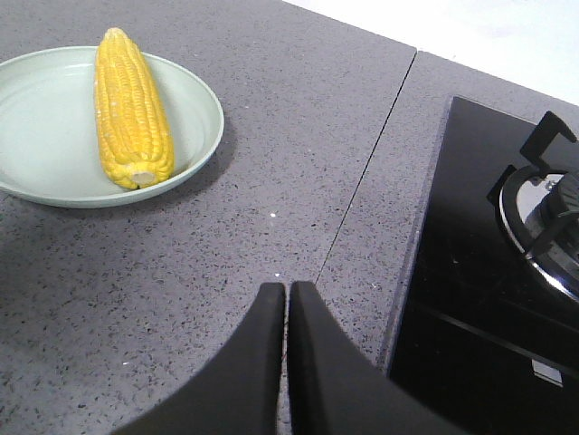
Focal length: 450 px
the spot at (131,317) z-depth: 271 mm
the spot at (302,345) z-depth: 87 mm
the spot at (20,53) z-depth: 441 mm
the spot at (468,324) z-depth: 303 mm
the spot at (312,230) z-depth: 348 mm
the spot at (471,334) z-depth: 298 mm
